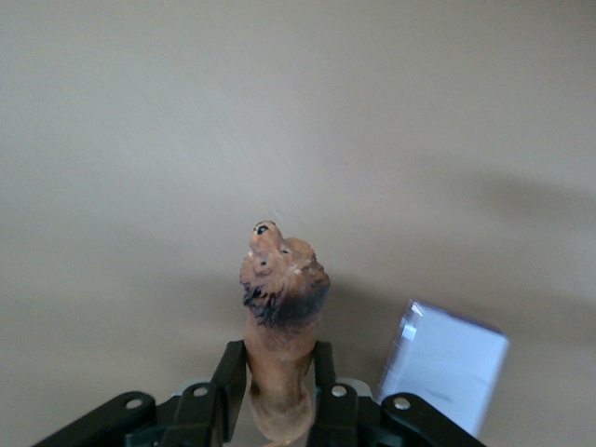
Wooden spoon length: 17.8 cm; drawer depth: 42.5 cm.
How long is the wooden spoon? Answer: 17.8 cm
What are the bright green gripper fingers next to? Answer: The gripper fingers are black, not green, and they are next to a brown animal figurine.
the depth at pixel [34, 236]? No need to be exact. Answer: About 25 centimetres.
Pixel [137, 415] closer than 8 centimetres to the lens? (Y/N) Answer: N.
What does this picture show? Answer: A black two-fingered gripper is around a brown animal figurine with a dark mane, with a pale rectangular object nearby on a plain beige-grey surface.
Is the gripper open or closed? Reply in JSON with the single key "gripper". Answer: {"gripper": "closed"}
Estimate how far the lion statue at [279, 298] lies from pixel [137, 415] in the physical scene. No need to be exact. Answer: About 5 centimetres.
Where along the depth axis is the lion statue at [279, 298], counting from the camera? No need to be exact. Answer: About 12 centimetres.
